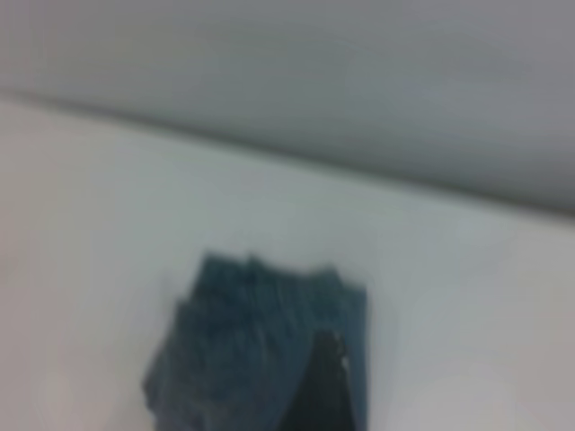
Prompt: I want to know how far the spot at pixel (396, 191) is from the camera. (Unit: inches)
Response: 26.8

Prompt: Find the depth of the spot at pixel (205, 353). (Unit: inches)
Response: 25.4

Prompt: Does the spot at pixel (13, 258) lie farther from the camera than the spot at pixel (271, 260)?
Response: yes

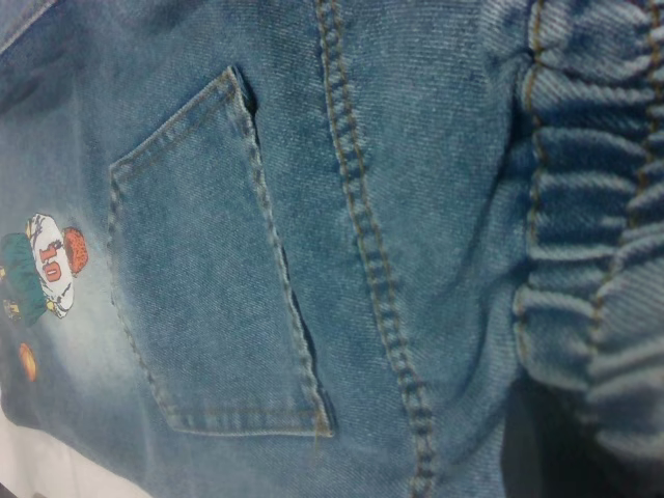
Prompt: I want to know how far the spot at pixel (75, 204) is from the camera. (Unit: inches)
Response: 12.3

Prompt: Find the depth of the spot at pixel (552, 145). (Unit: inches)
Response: 5.0

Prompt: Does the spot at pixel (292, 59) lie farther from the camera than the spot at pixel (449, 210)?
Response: yes

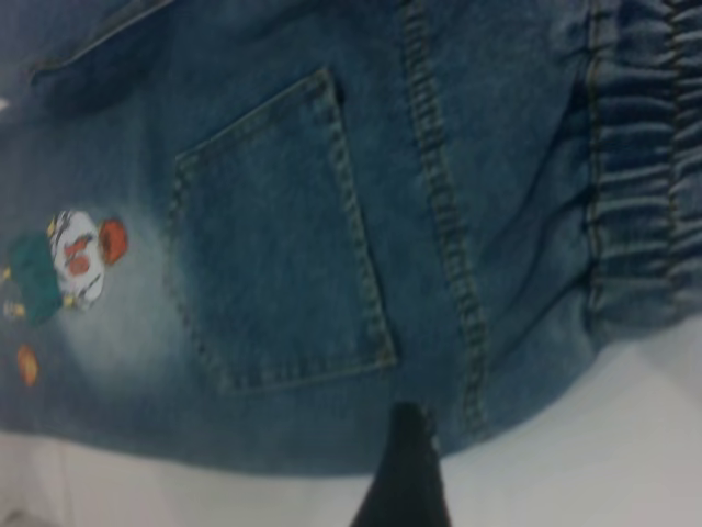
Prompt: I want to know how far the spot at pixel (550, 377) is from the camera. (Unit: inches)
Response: 8.6

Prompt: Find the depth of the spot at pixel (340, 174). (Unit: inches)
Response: 10.6

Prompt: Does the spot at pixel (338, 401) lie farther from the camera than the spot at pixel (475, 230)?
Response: yes

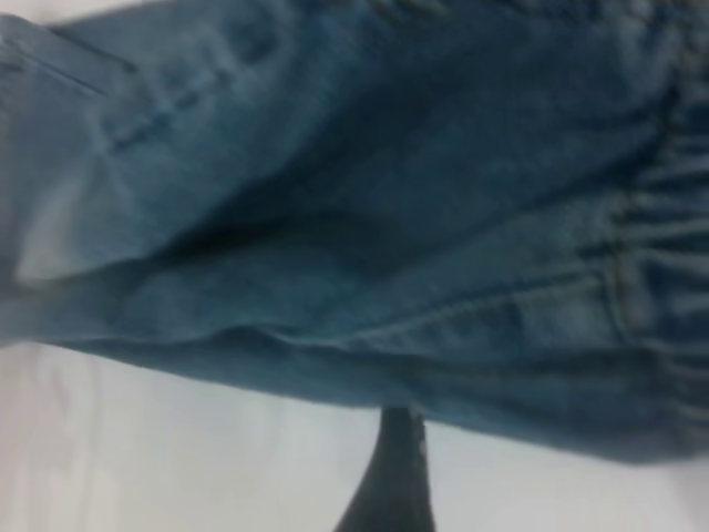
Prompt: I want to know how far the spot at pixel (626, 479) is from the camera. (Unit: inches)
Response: 7.6

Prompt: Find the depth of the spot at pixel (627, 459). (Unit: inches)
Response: 7.6

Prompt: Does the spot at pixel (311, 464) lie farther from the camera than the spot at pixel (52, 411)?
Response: no

